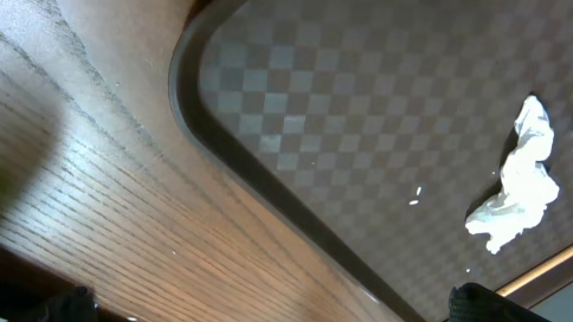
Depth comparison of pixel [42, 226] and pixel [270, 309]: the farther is pixel [270, 309].
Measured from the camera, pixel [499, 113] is 25.8 cm away.
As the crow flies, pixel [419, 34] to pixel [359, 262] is 17.3 cm.
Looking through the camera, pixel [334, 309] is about 33.2 cm away.
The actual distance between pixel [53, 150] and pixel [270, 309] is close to 20.2 cm.
